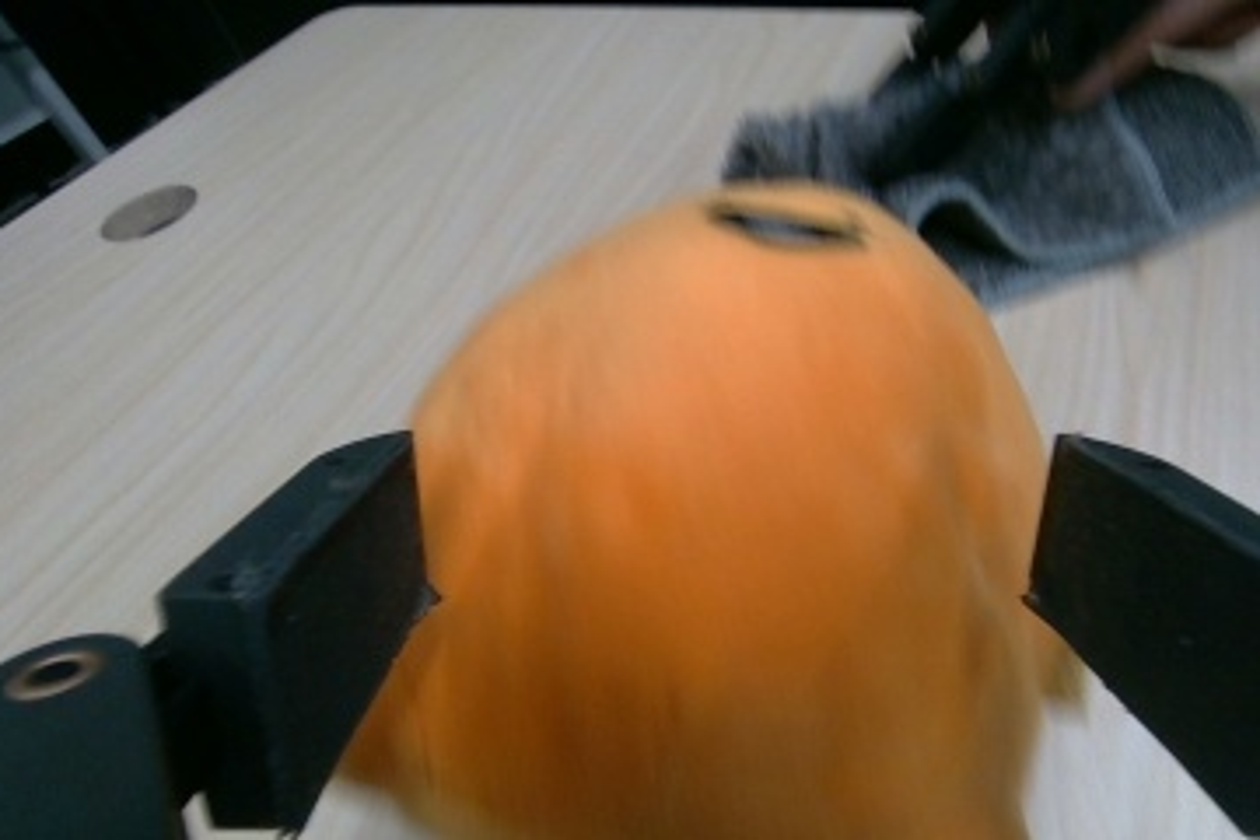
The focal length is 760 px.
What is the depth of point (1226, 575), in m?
0.067
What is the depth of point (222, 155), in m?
0.422
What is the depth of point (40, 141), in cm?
174.7
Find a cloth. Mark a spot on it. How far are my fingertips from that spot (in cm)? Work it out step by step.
Where the fingertips would meet: pixel (726, 470), depth ~ 11.4 cm
Cloth: pixel (1065, 187), depth ~ 26.0 cm
Ahead = object depth - fingertip depth = 26.0 - 11.4 = 14.6 cm
Right of the fingertips ~ 12.9 cm
Down from the fingertips ~ -8.8 cm
Straight-line distance = sqrt(ahead**2 + right**2 + down**2) = sqrt(14.6**2 + 12.9**2 + (-8.8)**2) = 21.4 cm
